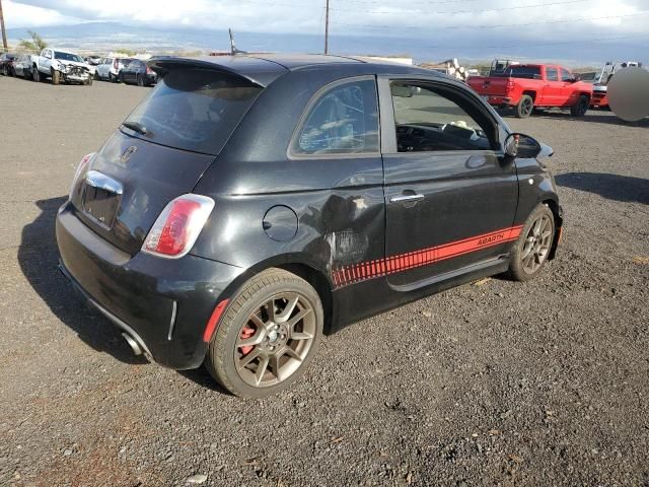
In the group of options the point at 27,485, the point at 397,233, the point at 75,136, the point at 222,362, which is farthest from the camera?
the point at 75,136

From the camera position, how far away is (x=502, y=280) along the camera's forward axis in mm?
4715

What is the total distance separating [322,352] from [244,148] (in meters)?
1.44

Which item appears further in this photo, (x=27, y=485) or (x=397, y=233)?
(x=397, y=233)

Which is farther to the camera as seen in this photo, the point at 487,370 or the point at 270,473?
the point at 487,370

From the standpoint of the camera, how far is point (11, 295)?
3.84 meters

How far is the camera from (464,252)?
3861mm

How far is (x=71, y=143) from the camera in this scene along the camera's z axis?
9.91 metres

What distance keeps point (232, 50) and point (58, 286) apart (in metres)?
2.35

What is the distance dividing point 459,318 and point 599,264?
2.06m

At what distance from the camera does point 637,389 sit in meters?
3.21

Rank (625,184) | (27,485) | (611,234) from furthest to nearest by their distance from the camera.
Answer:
(625,184) > (611,234) > (27,485)

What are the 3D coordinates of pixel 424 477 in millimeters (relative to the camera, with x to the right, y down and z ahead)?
(456, 1066, 2443)

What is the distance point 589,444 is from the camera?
8.87 ft

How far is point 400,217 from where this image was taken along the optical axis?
3260 millimetres

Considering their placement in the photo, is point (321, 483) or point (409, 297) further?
point (409, 297)

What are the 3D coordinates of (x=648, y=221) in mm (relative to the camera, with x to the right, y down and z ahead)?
(4059, -273, 6711)

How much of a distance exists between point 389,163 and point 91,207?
1761mm

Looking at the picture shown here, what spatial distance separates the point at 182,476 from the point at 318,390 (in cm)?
93

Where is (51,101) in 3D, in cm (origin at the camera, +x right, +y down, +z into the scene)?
(-932, -482, 1827)

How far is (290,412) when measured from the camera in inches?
112

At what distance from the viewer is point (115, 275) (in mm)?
2658

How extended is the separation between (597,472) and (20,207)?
5.79 metres
